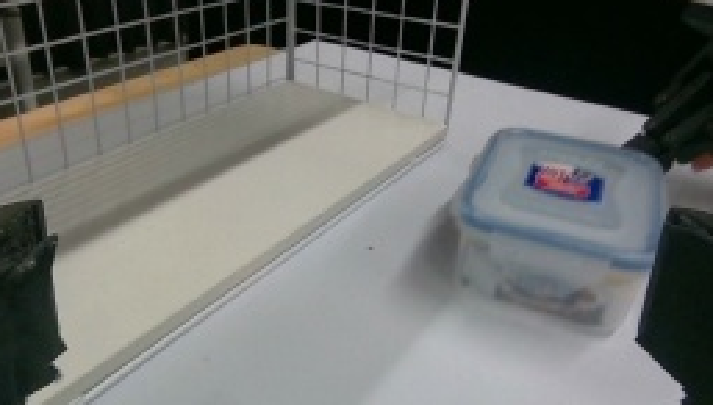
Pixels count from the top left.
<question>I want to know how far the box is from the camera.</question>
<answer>Roughly 29.0 cm.</answer>
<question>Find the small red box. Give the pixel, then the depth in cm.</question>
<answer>No small red box in this image.</answer>
